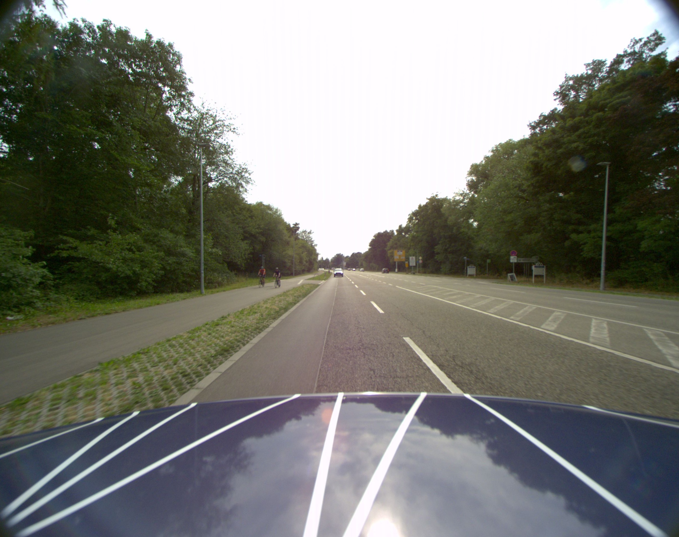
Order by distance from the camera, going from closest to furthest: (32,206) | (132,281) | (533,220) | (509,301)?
(132,281) < (509,301) < (32,206) < (533,220)

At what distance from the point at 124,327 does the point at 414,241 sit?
5660 cm

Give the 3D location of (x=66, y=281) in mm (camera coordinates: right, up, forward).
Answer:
(-12971, -618, 11740)

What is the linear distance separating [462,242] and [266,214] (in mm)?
35385

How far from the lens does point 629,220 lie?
1731 centimetres

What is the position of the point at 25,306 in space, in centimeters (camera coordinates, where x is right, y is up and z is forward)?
(-933, -113, 735)

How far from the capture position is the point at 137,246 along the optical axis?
40.6 feet

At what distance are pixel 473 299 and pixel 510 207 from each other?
2029cm

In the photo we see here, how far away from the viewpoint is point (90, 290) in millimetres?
9977

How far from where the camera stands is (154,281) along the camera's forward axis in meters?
12.1

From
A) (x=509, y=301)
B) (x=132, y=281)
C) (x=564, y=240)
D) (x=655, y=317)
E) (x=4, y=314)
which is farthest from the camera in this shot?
(x=564, y=240)

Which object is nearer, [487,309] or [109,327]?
[109,327]

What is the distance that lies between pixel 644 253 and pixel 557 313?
53.0ft

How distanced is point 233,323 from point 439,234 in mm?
47079

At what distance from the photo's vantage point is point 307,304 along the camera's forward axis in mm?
11942

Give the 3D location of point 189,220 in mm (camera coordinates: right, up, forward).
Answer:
(-14364, 4556, 23694)

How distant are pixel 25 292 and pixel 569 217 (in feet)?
99.1

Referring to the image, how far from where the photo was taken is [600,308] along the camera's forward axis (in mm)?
9219

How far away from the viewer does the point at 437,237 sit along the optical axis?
4905cm

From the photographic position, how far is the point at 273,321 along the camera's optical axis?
26.5 feet

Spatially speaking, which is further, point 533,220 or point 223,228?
point 533,220

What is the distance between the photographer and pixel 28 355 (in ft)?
15.7

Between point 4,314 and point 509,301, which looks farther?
point 509,301
